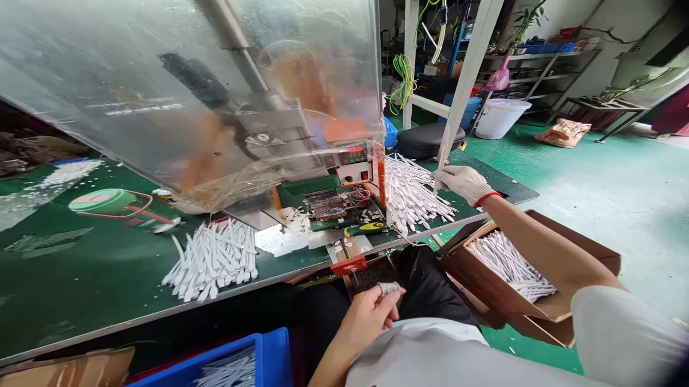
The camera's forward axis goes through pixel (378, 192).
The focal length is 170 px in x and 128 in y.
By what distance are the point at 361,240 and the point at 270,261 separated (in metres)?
0.225

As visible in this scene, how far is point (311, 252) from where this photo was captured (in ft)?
1.371

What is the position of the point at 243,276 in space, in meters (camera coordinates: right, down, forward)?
(-0.300, 0.249, 0.379)

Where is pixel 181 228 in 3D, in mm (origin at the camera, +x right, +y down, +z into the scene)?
(-576, 140, 498)

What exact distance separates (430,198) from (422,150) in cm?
29.2

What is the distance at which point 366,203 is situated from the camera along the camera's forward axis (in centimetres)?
53.7

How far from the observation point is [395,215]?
18.35 inches

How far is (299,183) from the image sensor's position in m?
0.311

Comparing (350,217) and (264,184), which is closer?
(264,184)

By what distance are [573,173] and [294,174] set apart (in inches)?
101.92

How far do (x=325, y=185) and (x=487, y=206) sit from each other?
31.5 centimetres

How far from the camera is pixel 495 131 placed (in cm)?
218.0

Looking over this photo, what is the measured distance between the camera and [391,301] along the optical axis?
28.4 centimetres

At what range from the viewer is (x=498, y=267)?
1.918 feet

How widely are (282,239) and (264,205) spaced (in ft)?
0.543

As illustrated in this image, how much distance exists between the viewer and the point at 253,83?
19.6 cm

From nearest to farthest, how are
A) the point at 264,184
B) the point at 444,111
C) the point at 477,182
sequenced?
the point at 264,184
the point at 477,182
the point at 444,111

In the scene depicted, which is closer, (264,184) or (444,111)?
(264,184)

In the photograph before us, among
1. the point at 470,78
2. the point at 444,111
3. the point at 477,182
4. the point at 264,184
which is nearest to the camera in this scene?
the point at 264,184

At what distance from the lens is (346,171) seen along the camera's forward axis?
0.331 m

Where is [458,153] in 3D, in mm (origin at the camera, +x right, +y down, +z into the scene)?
(357, -228, 751)

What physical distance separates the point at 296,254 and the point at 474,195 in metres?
0.440

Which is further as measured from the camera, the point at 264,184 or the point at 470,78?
the point at 470,78
